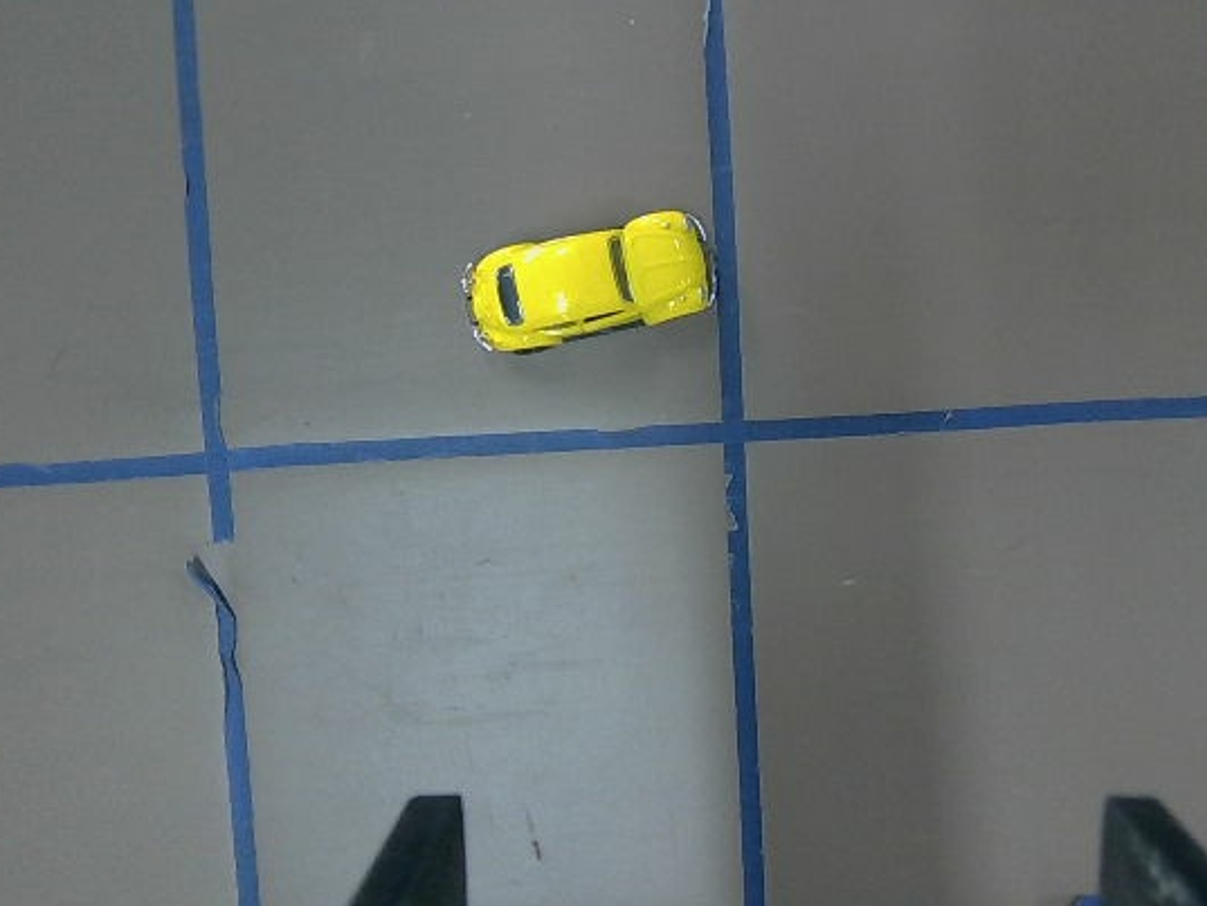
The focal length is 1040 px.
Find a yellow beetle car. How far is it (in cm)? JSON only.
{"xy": [545, 295], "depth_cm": 45.4}
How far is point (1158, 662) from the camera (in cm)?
50.1
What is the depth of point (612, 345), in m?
0.491
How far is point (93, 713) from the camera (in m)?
0.493
